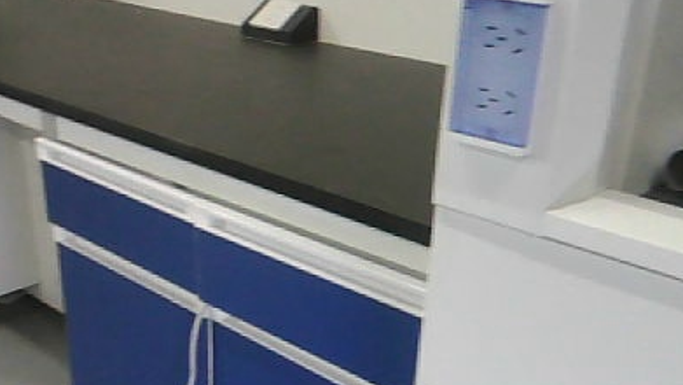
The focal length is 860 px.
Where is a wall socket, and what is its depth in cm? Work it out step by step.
Location: (503, 21)
Opposite edges: (456, 63), (537, 74)
Apparent size = √((537 − 456)² + (74 − 63)²) = 82 px
Real size ≈ 6.1 cm
Distance from the camera = focal length × real size / apparent size = 860 × 6.1 / 82 = 64.0 cm
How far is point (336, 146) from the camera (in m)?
1.12
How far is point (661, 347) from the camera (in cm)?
62.5
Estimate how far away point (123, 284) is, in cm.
134.8
